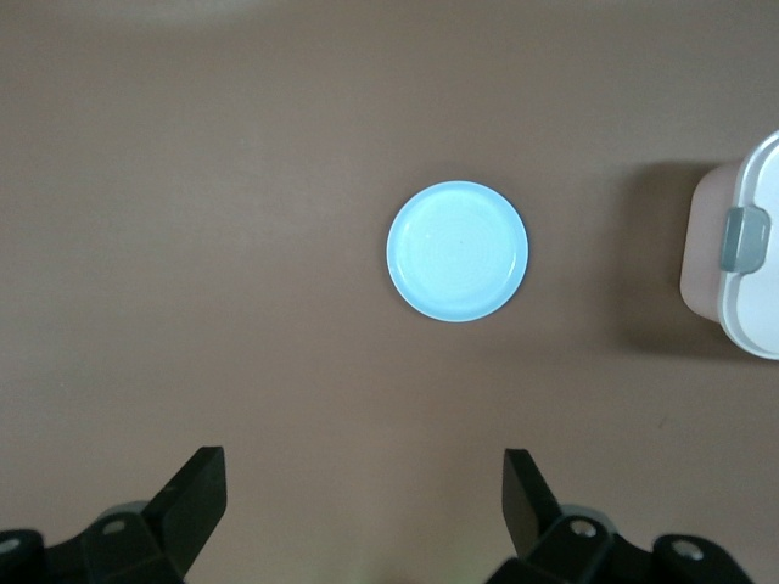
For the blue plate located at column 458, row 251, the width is 18.8 cm.
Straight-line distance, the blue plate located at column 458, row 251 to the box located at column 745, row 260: 31.5 cm.
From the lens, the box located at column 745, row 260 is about 46.6 cm away.
